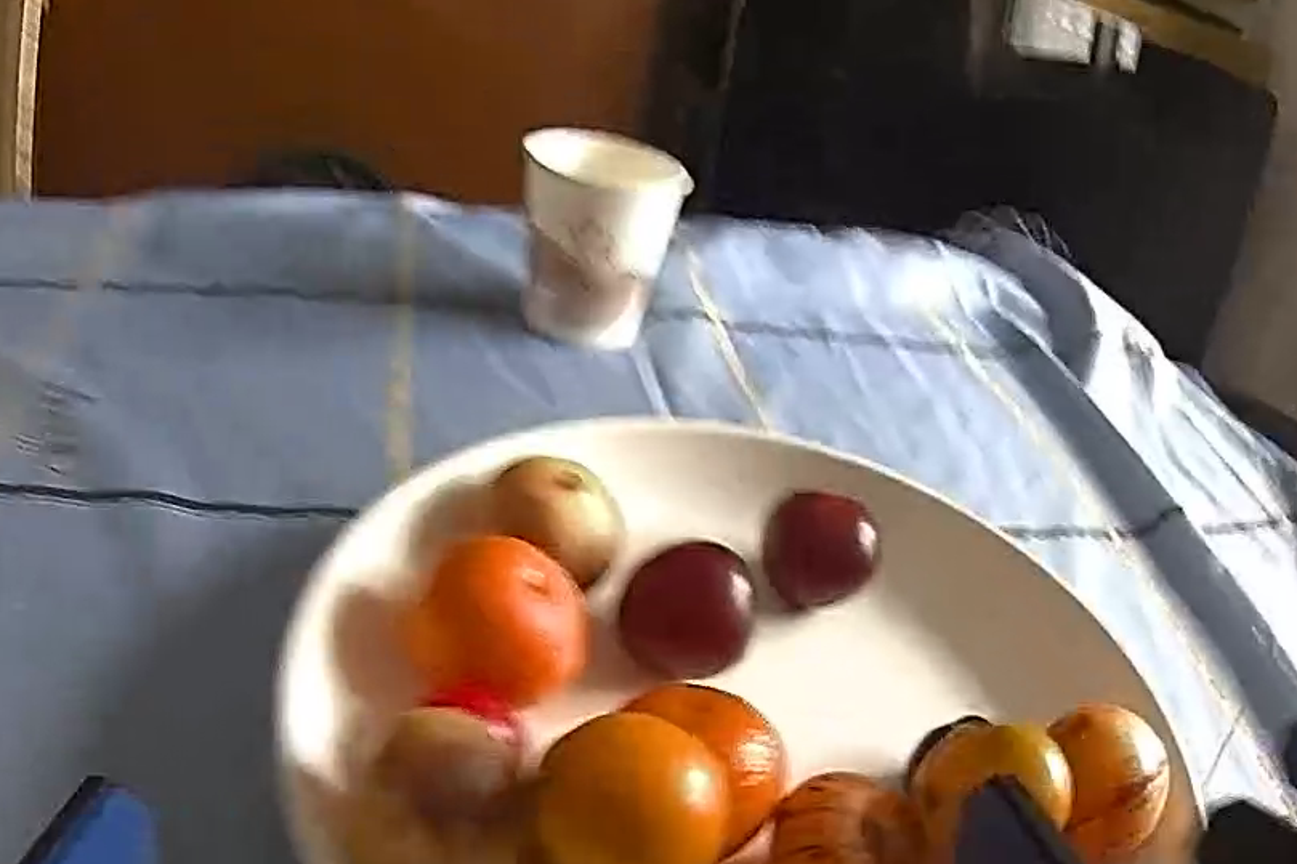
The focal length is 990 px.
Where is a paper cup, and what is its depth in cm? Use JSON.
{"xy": [605, 199], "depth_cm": 40.6}
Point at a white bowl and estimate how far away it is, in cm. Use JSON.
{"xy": [961, 619], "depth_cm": 31.5}
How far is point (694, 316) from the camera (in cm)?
49.3
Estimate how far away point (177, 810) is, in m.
0.228
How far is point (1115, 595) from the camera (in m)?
0.364
